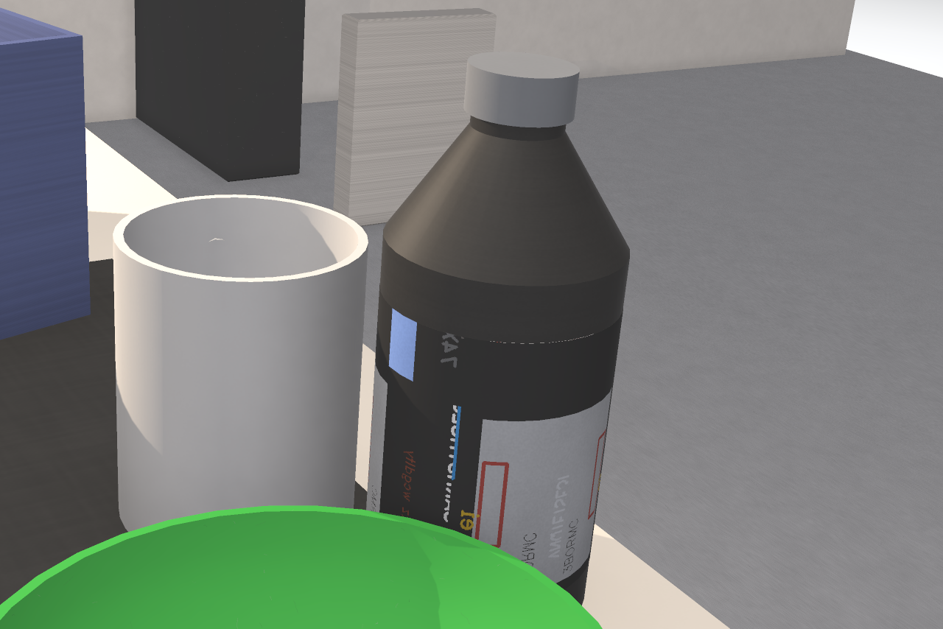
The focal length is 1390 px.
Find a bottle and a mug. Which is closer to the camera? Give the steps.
Bottle: at (501, 328), depth ≈ 36.1 cm
Mug: at (236, 356), depth ≈ 40.0 cm
Comparison: 36.1 < 40.0
Closer to the camera: bottle
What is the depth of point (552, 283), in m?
0.358
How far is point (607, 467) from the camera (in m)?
2.260
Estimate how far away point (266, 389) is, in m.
0.406
